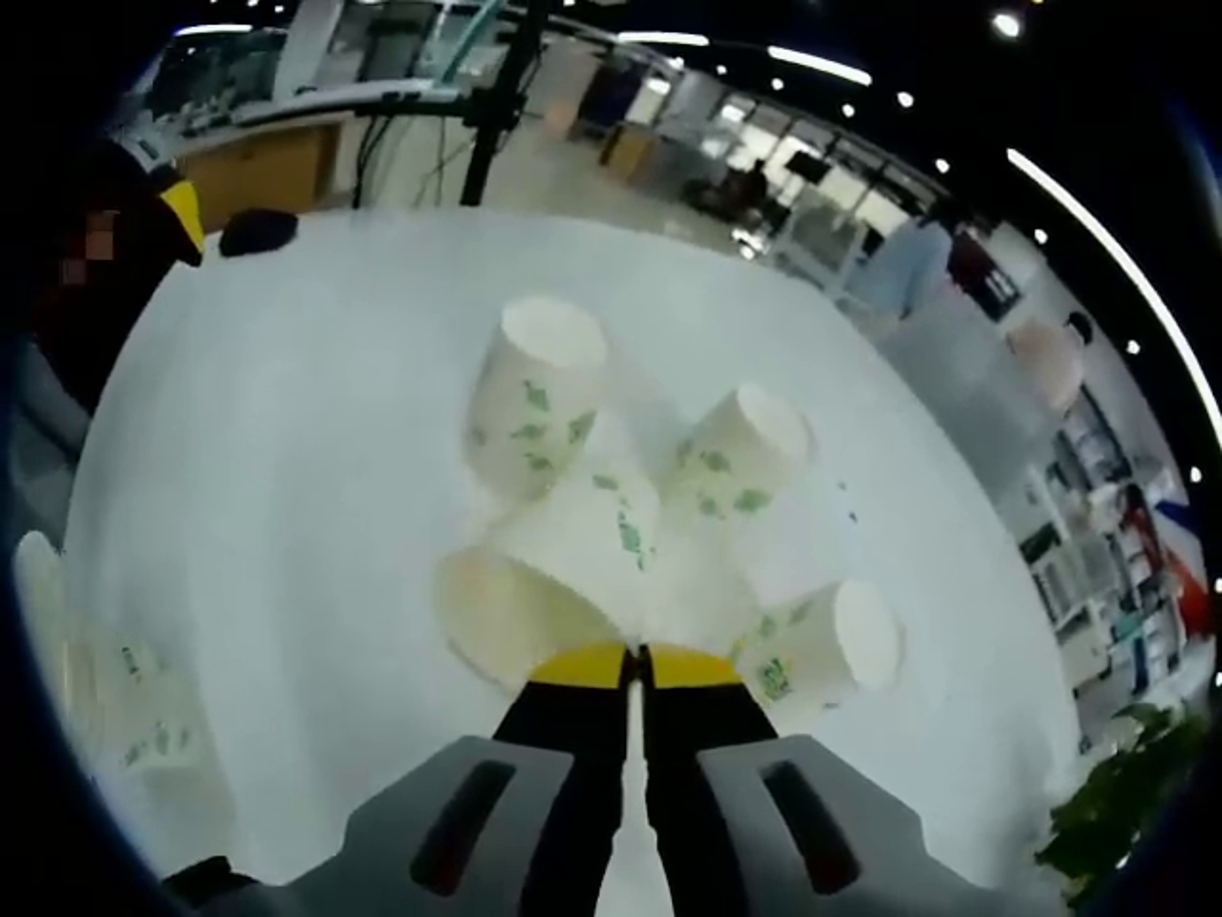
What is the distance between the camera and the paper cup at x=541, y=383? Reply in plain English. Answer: The paper cup at x=541, y=383 is at a depth of 0.156 m.
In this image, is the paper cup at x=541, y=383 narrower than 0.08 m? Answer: yes
